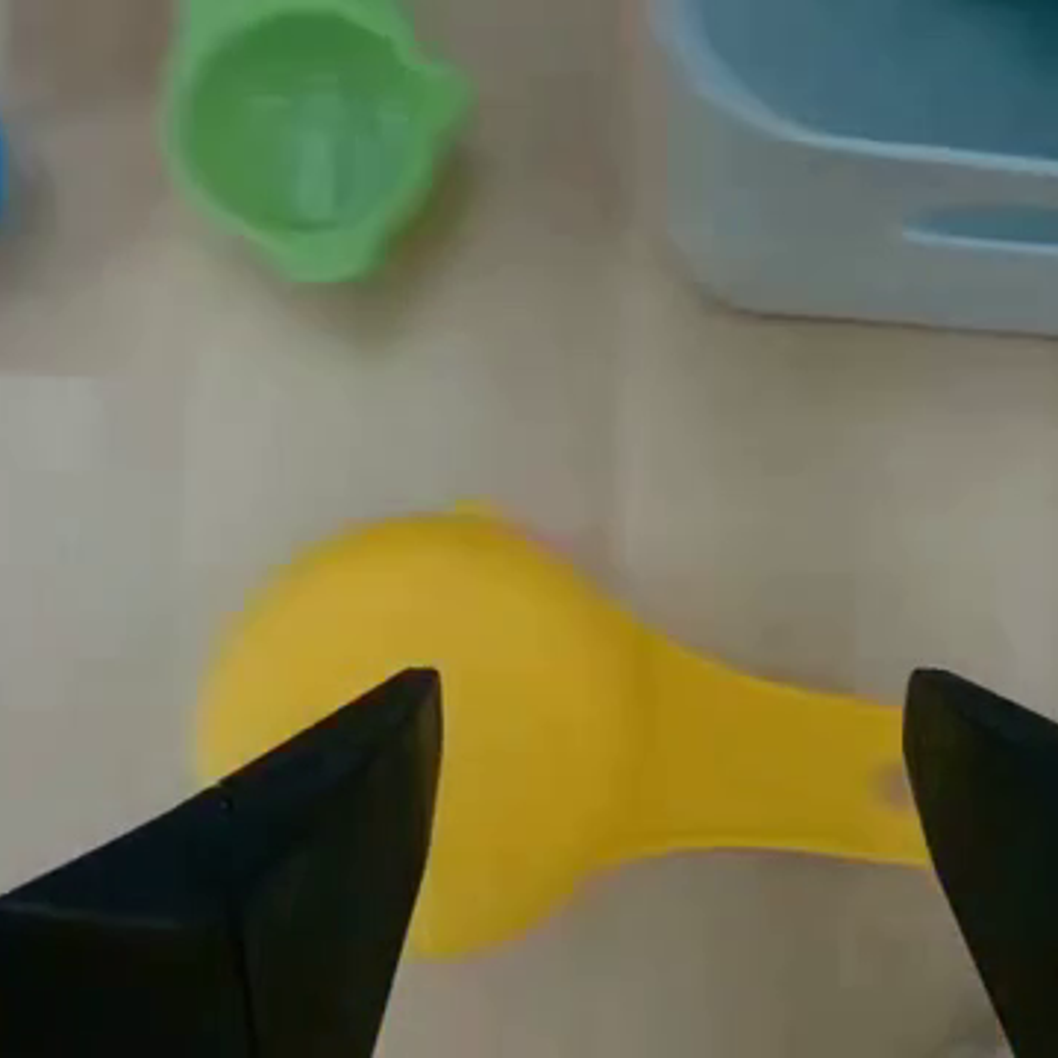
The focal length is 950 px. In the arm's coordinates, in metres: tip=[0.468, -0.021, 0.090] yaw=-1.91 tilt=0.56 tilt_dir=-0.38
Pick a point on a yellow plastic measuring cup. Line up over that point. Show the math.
Yellow plastic measuring cup: at (674, 774)
Spot straight below the gripper: (638, 714)
Gap right in the image ≈ 0.010 m
Gap up in the image ≈ -0.010 m
Image right, in the arm's axes = (cos(yaw), sin(yaw)) = (cos(-1.91), sin(-1.91)) = (-0.333, -0.943)
Image up, in the arm's axes = (-sin(yaw), cos(yaw)) = (0.943, -0.333)
Move = gap right * image right + gap up * image up = 0.010 * (-0.333, -0.943) + (-0.010) * (0.943, -0.333) = (-0.013, -0.006) m
New position = tip + move = (0.468, -0.021) + (-0.013, -0.006) = (0.455, -0.027) m
Distance to move = sqrt((-0.013)^2 + (-0.006)^2) = 0.014 m
Lined up to begin with (within 0.02 m)? 0.014 < 0.02, so yes
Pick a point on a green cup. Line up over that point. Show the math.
Green cup: at (315, 107)
Spot straight below the gripper: (638, 714)
Gap right in the image ≈ -0.065 m
Gap up in the image ≈ 0.128 m
Image right, in the arm's axes = (cos(yaw), sin(yaw)) = (cos(-1.91), sin(-1.91)) = (-0.333, -0.943)
Image up, in the arm's axes = (-sin(yaw), cos(yaw)) = (0.943, -0.333)
Move = gap right * image right + gap up * image up = -0.065 * (-0.333, -0.943) + 0.128 * (0.943, -0.333) = (0.142, 0.019) m
New position = tip + move = (0.468, -0.021) + (0.142, 0.019) = (0.610, -0.002) m
Distance to move = sqrt(0.142^2 + 0.019^2) = 0.143 m
Lined up to begin with (within 0.02 m)? 0.143 >= 0.02, so no
